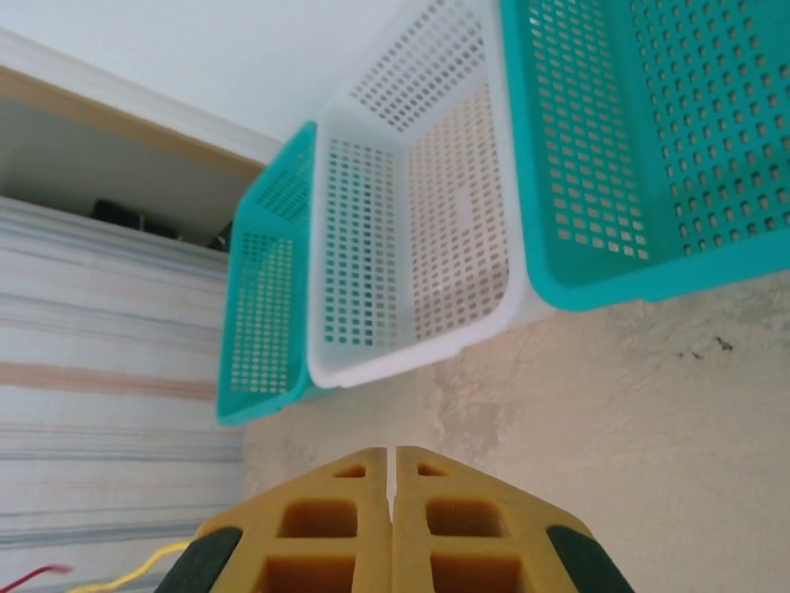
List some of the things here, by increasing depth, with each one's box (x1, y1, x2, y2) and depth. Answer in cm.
1. teal plastic basket: [500, 0, 790, 310]; 34.4 cm
2. white plastic basket: [307, 0, 552, 388]; 53.7 cm
3. teal plastic basket: [216, 122, 316, 424]; 70.7 cm

